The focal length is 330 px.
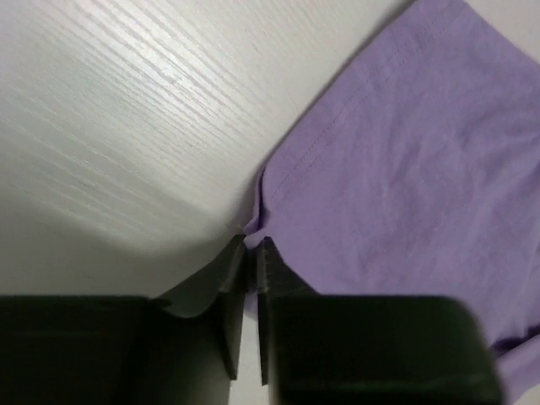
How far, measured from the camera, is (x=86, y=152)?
0.110 meters

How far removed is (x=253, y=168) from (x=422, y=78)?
0.366 ft

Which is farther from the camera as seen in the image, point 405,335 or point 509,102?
point 509,102

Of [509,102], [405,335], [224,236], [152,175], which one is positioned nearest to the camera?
[405,335]

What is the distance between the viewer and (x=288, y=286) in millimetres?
87

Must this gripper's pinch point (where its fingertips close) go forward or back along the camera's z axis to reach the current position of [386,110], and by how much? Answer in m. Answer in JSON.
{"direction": "forward", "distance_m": 0.025}

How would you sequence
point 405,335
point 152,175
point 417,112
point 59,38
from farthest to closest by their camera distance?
point 417,112 → point 152,175 → point 59,38 → point 405,335

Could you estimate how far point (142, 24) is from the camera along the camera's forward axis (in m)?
0.109

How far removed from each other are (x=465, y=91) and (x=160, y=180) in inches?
7.17

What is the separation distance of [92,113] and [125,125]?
0.035 ft

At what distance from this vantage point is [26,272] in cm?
10.8

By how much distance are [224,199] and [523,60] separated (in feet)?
0.683

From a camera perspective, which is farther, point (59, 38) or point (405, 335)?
point (59, 38)

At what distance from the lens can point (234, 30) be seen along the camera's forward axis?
126 millimetres

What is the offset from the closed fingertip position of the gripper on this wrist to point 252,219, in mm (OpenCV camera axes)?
(0, -10, -2)

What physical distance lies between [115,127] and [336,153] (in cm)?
10.1

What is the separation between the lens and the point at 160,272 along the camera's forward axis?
0.133m

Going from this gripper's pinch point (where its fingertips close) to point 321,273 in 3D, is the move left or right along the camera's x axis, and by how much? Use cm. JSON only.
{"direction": "right", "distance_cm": 3.7}

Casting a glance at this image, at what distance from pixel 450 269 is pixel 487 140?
0.087 m

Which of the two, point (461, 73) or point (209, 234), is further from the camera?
point (461, 73)

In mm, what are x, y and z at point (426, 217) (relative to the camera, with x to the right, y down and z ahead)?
(100, 7, 201)

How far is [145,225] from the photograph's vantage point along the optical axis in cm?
12.6

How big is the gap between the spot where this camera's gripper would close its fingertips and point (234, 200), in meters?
0.021

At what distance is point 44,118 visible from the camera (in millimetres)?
101

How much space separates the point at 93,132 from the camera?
0.109m

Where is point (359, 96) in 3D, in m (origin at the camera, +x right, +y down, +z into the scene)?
(0.047, -0.054, 0.163)

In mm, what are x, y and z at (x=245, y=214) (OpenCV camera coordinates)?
(-8, 4, 148)
